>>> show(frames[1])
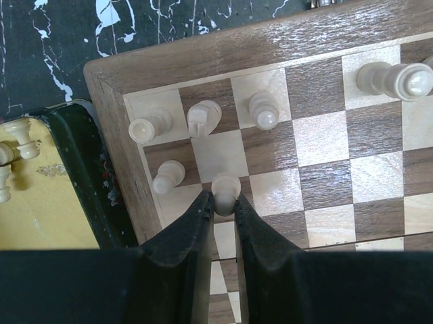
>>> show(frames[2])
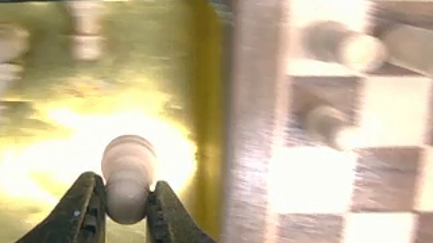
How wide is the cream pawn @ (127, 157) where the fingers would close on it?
Roughly 1.3 cm.
